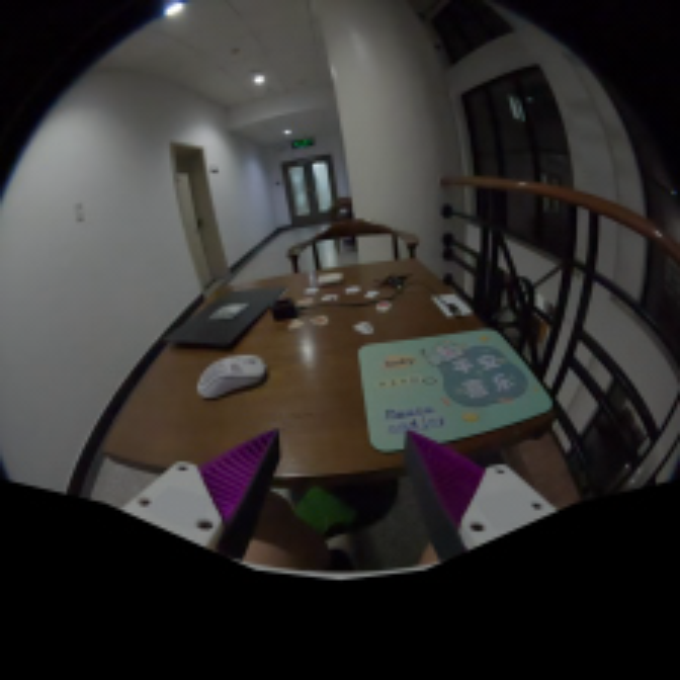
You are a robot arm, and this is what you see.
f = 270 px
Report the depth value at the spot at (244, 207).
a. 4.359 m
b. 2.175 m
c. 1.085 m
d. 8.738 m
a
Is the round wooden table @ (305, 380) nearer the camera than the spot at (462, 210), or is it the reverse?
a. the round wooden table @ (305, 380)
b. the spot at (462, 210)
a
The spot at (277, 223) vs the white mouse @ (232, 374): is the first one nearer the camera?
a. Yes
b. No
b
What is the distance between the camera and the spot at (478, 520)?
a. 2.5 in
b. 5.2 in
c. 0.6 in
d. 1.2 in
a
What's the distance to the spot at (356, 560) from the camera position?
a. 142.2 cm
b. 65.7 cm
b
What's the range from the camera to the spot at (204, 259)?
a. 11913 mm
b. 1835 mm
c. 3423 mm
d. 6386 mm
c
